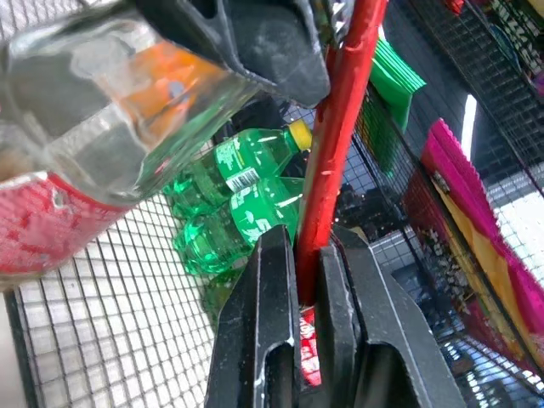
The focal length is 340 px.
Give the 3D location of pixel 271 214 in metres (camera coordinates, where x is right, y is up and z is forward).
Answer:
(0.002, -0.009, 0.289)

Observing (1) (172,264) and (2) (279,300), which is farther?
(1) (172,264)

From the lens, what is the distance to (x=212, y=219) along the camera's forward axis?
0.31 meters

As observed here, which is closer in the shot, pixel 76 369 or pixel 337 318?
pixel 337 318

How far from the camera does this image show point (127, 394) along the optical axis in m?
0.19

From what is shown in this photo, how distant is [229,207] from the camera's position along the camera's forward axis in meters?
0.30

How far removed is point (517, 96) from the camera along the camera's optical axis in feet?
1.10

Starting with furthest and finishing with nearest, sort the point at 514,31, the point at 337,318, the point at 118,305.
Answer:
the point at 514,31, the point at 118,305, the point at 337,318

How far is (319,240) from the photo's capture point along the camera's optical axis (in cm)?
7.8

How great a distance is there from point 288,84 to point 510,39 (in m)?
0.32

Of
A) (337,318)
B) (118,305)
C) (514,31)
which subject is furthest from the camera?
(514,31)

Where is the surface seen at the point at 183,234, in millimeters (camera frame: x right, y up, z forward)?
(-81, -28, 314)

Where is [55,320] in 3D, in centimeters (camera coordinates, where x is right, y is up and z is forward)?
(-10.8, -5.9, 16.6)

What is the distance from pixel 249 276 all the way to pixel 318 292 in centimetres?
1.7

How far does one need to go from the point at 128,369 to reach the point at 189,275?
0.13 meters

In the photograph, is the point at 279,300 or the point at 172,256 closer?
the point at 279,300

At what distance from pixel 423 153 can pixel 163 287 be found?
21.1 cm

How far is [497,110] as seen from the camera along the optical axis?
0.35 m

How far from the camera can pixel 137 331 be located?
0.707 ft

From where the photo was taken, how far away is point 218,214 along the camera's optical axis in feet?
1.00

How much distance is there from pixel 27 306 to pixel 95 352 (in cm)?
4.5

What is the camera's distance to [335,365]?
0.200ft
